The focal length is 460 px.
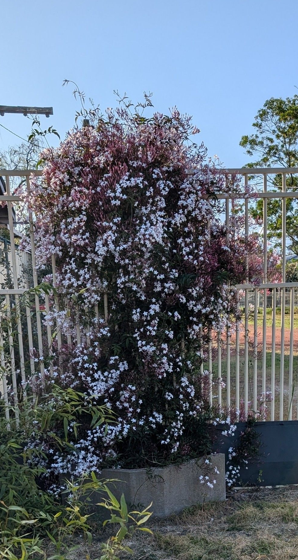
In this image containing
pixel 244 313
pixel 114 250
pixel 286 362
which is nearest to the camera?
pixel 114 250

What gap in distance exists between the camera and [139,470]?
11.5 feet

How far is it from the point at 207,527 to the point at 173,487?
38 centimetres

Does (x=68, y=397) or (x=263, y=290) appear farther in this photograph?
(x=263, y=290)

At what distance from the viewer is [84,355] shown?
11.8 ft

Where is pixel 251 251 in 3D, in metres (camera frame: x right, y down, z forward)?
(0.86, -0.24, 3.85)

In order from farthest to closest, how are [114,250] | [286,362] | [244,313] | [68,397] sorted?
[286,362], [244,313], [114,250], [68,397]

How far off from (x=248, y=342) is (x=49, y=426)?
6.99 ft

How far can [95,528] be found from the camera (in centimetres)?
344

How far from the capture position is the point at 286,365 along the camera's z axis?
9072 mm

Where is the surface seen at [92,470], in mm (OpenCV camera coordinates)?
(-408, 1374, 3312)

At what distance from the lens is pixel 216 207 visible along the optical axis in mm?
3859

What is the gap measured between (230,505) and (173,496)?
0.51m

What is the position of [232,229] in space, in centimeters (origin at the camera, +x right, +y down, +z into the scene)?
(70, -42, 388)

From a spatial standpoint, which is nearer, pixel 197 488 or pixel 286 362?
pixel 197 488

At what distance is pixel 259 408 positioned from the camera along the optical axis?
4201mm

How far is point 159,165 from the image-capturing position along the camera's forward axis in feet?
11.9

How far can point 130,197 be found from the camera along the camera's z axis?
3.44 meters

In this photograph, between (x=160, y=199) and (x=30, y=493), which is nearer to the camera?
(x=30, y=493)

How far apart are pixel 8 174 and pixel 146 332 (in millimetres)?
1747

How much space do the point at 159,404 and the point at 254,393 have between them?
1045mm

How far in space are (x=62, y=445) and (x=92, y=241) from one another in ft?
5.22

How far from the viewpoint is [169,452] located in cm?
366
